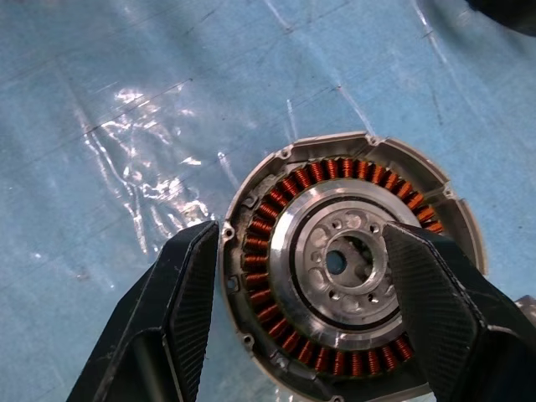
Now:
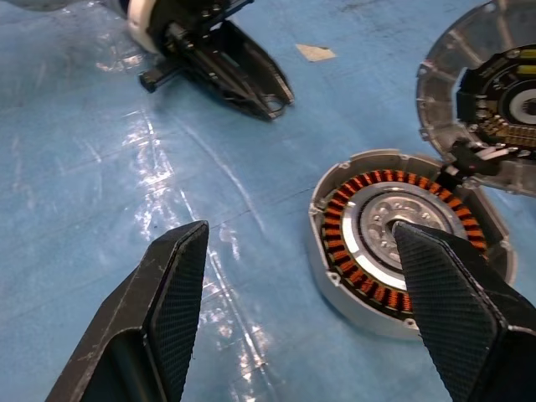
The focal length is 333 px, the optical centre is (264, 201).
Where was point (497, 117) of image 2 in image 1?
out of view
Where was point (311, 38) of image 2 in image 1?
out of view
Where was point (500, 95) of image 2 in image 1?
out of view
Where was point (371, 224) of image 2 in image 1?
moved
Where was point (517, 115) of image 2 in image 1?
out of view
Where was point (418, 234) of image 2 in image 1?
on the gripper
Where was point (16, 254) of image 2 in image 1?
out of view
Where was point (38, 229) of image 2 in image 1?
out of view
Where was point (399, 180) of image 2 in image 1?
moved
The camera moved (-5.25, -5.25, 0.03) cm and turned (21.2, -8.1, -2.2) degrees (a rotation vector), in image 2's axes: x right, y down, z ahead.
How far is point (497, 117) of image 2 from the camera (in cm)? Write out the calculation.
Match in image 1: out of view, so can't triangulate
Depth by eye ≈ 14.1 cm
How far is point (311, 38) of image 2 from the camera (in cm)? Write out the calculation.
Match in image 1: out of view, so can't triangulate
Depth by eye ≈ 29.7 cm
